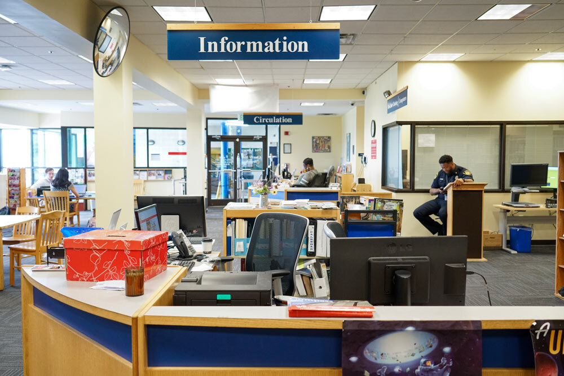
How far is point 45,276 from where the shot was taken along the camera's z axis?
2062 mm

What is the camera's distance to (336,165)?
583 inches

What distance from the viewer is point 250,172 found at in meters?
13.6

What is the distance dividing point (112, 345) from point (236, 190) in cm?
1184

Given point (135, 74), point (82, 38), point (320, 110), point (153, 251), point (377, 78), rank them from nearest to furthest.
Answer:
point (153, 251) < point (82, 38) < point (135, 74) < point (377, 78) < point (320, 110)

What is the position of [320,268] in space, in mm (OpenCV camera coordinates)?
(337, 710, 3723)

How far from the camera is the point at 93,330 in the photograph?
168cm

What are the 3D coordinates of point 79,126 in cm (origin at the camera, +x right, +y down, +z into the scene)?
(-657, -199, 1361)

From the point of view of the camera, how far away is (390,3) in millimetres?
4684

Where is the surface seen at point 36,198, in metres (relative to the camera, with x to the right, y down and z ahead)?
(-5.07, 0.22, 8.70)

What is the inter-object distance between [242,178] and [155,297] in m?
11.8

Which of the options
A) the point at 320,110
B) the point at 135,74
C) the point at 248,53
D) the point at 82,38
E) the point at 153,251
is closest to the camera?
the point at 153,251

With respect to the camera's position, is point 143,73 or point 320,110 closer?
point 143,73

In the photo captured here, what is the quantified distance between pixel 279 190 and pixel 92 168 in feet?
27.8

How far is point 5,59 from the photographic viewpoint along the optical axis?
716 centimetres

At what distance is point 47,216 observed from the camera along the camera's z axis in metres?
5.08

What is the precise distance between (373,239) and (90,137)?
13.9 meters

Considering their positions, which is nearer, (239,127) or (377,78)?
(377,78)

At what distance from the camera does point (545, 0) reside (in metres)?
4.59

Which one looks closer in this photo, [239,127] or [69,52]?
[69,52]

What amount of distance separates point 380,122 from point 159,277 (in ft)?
24.0

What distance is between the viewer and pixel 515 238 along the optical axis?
271 inches

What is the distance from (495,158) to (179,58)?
6.11 m
